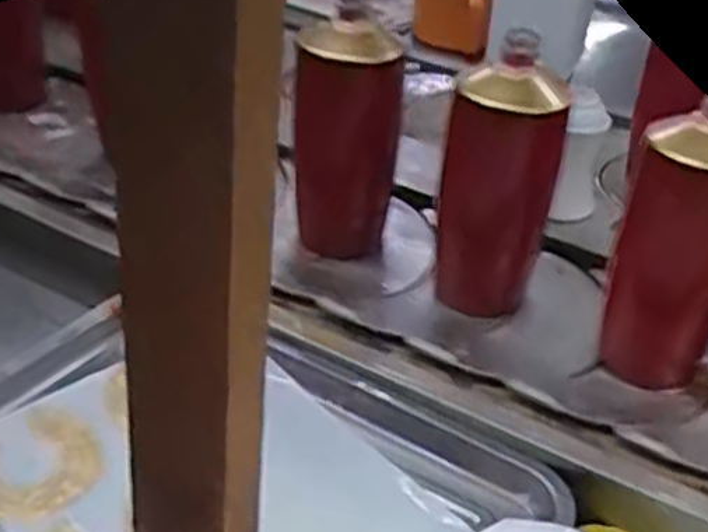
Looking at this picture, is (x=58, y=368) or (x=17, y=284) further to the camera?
(x=17, y=284)

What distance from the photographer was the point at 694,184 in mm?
531

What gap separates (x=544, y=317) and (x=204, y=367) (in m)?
0.490

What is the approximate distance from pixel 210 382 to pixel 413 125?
2.518 ft

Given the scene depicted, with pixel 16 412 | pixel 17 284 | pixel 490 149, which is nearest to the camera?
pixel 16 412

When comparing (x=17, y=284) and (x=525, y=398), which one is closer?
(x=525, y=398)

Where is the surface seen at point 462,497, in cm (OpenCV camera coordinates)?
(6.7, 14.2, 54.1)

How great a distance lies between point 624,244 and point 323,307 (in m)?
0.221

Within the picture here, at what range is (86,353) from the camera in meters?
0.591

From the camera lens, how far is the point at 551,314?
0.703 m

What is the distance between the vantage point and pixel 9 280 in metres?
0.818

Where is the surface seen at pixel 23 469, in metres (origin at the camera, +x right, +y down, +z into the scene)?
(-0.194, 0.119, 0.523)

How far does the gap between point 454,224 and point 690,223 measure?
0.172m

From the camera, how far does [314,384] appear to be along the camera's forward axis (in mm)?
594

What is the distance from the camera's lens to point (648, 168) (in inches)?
21.09

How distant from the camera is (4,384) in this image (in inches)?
21.54

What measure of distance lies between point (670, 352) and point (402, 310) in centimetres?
20.2

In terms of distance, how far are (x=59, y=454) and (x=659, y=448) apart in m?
0.373

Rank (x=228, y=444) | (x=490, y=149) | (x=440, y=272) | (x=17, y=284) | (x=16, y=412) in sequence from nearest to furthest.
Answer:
(x=228, y=444) < (x=16, y=412) < (x=490, y=149) < (x=440, y=272) < (x=17, y=284)

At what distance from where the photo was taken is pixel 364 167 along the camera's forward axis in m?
0.691

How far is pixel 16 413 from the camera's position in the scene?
55.0 cm

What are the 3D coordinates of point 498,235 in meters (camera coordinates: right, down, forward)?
(0.106, -0.022, 0.642)
